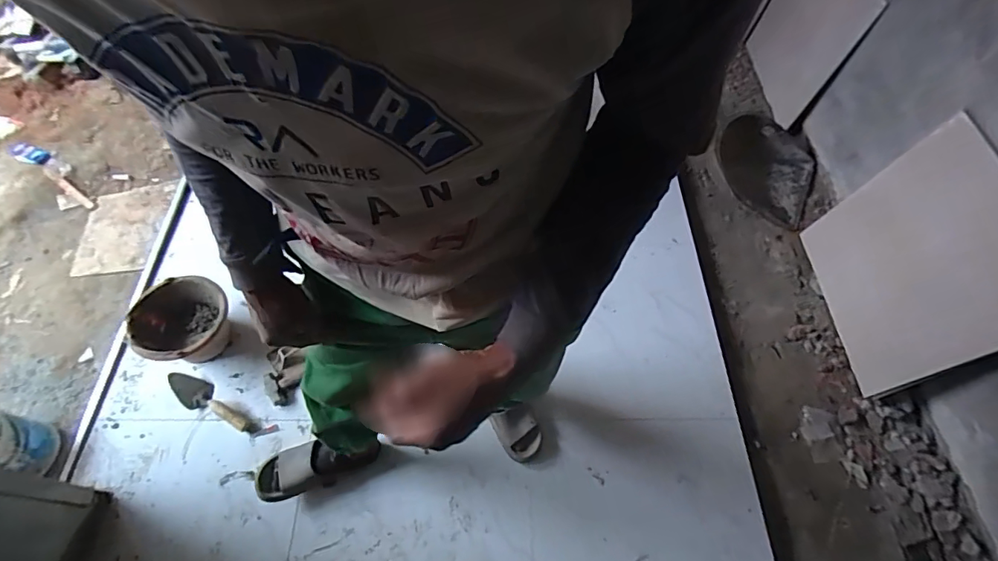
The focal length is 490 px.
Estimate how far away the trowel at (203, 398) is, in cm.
140.1
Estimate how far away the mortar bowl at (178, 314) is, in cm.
147.0
